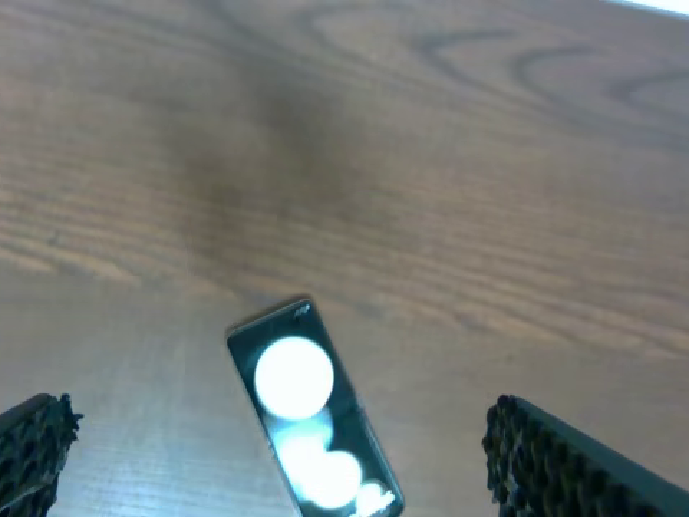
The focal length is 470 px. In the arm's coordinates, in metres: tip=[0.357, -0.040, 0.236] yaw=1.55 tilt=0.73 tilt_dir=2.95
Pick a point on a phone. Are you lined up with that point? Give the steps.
Phone: pixel (342, 486)
Spot straight below the gripper: (224, 393)
Error right in the image ≈ 0.083 m
Error up in the image ≈ -0.060 m
Image right, in the arm's axes = (cos(yaw), sin(yaw)) = (cos(1.55), sin(1.55)) = (0.021, 1.000)
Image up, in the arm's axes = (-sin(yaw), cos(yaw)) = (-1.000, 0.021)
Move = error right × image right + error up × image up = 0.083 × (0.021, 1.000) + (-0.060) × (-1.000, 0.021) = (0.062, 0.082) m
New position = tip + move = (0.357, -0.040) + (0.062, 0.082) = (0.419, 0.042) m
Length of the move = √(0.062² + 0.082²) = 0.103 m
Lined up (within 0.02 m)? 0.103 ≥ 0.02, so no
